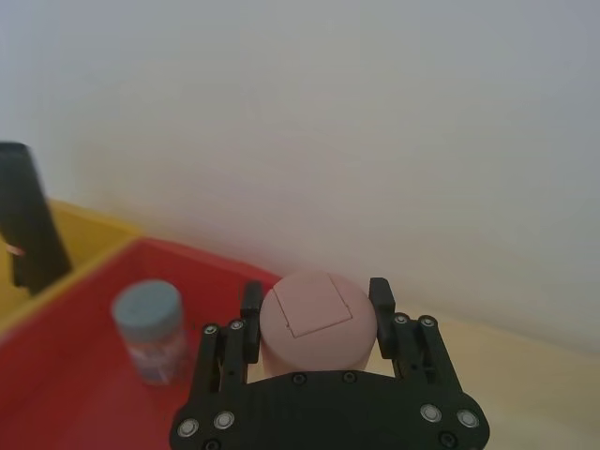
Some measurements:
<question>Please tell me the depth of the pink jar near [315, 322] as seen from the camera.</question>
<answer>152mm</answer>
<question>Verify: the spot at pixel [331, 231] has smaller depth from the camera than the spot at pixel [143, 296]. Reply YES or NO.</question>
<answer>NO</answer>
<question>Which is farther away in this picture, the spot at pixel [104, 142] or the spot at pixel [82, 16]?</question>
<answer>the spot at pixel [104, 142]</answer>
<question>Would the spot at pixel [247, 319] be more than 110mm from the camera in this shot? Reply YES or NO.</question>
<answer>YES</answer>
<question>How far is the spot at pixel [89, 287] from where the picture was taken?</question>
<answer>327mm</answer>
